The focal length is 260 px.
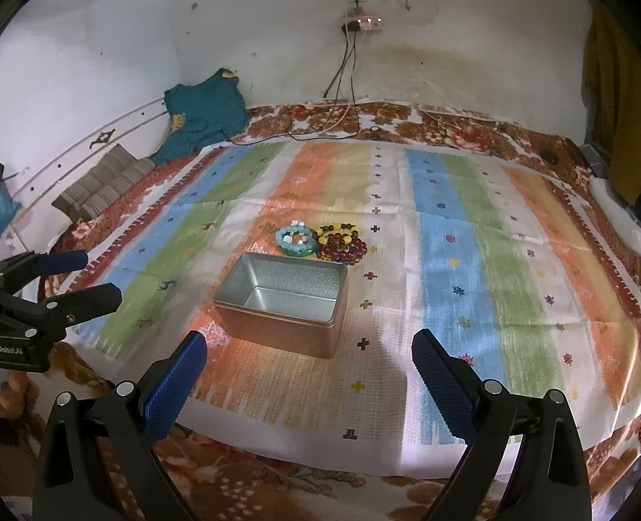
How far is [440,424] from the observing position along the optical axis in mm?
204

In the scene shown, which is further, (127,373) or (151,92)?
(151,92)

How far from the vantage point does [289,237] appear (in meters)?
0.45

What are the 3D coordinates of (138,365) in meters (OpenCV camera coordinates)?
(-0.240, 0.138, 0.261)

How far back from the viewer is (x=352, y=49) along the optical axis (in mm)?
817

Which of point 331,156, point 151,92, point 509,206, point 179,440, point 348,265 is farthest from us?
point 151,92

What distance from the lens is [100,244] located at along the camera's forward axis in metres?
0.47

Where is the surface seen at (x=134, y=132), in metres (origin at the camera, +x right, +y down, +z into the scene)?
(-0.822, -0.576, 0.830)

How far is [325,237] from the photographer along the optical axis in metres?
0.41

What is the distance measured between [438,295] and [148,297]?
453 mm

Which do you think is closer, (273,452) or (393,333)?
(273,452)

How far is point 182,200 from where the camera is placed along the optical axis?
0.59 m

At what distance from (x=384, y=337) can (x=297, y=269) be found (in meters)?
0.14

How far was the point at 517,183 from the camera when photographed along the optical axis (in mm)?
588

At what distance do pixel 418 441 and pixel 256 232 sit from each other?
1.351 ft

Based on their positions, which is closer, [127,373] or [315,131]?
[127,373]

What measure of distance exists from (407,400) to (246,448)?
165 mm

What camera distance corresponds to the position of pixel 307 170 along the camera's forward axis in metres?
0.64

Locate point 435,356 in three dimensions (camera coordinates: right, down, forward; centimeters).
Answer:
(4.6, 3.8, 9.1)

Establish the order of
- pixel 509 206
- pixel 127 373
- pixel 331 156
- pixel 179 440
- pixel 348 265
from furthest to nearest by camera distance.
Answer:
pixel 331 156 → pixel 509 206 → pixel 348 265 → pixel 127 373 → pixel 179 440

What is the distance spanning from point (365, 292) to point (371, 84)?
3.266 ft

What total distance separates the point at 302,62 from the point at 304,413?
1239mm

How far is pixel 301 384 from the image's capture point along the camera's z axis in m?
0.26
